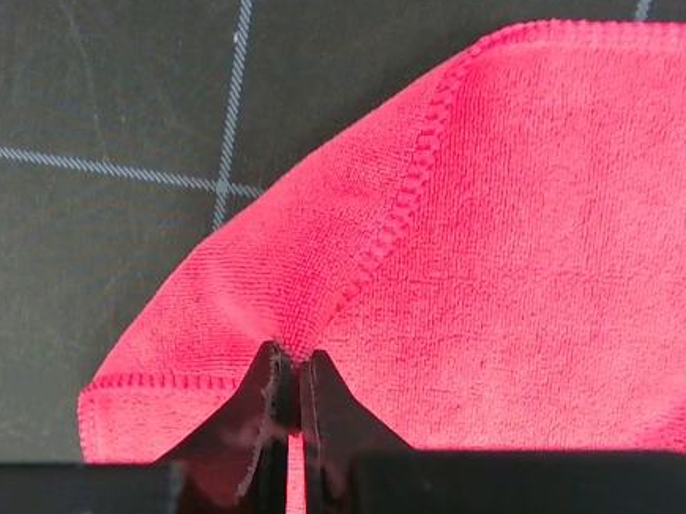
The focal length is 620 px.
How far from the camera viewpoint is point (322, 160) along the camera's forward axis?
159mm

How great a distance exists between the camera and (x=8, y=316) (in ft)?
0.62

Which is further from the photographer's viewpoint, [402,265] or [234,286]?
[402,265]

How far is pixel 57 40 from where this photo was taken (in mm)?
174

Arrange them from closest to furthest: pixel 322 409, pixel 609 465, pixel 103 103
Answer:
pixel 609 465 → pixel 322 409 → pixel 103 103

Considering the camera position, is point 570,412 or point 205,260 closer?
point 205,260

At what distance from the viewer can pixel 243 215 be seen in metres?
0.16

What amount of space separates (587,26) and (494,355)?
93mm

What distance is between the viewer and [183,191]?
0.593ft

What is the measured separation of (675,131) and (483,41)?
5.7 centimetres

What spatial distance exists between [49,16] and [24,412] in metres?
0.12

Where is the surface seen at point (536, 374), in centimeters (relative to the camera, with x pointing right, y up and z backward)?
(5.7, -3.5, -18.5)

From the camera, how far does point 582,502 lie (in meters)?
0.03

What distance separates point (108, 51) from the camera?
174 mm

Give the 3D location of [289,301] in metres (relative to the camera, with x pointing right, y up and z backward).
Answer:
(-0.013, -0.011, -0.150)

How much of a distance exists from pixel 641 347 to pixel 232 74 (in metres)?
0.14

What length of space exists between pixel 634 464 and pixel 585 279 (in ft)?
0.51

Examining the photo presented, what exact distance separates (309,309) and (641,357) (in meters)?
0.10

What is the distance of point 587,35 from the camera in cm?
16.6

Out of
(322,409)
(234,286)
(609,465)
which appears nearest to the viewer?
(609,465)

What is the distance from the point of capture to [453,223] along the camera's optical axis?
0.578 feet

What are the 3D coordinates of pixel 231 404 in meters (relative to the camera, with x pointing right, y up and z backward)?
(-0.019, -0.025, -0.103)

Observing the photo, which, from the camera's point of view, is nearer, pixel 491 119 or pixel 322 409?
pixel 322 409
